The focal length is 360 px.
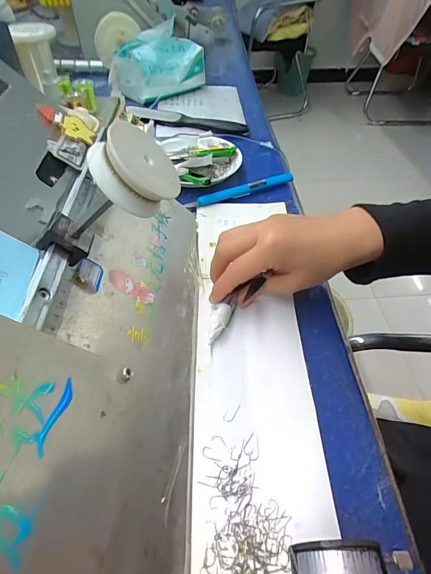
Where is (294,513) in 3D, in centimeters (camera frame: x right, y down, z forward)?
(5.2, 14.9, 23.3)

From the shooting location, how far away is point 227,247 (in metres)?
0.318

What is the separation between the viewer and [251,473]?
0.818 feet

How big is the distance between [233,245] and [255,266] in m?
0.029

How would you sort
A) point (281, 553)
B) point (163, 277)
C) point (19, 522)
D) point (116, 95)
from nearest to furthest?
1. point (19, 522)
2. point (281, 553)
3. point (163, 277)
4. point (116, 95)

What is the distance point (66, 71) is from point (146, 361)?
0.766 metres

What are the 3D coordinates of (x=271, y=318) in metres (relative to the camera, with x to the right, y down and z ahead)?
(0.053, 0.030, 0.338)

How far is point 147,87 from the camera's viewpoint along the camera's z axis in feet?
2.055

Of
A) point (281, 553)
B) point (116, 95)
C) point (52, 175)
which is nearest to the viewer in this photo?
point (281, 553)

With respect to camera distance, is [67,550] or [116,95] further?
[116,95]

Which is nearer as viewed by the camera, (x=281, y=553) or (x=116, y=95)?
(x=281, y=553)

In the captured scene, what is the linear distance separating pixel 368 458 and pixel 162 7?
91.2cm

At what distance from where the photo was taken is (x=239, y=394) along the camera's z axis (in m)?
0.288

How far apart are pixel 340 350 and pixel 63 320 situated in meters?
0.232

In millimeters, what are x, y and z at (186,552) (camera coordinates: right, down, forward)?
(-18, 163, 218)

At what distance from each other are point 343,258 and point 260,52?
2711 millimetres

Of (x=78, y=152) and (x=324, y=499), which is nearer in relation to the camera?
(x=324, y=499)

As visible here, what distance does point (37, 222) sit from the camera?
248 mm

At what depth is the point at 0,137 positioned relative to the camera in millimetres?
260

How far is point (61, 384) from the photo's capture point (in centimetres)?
16.1

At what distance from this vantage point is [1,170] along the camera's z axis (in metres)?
0.251

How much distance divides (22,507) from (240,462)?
0.161 m

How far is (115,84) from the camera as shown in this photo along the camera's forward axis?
483 millimetres
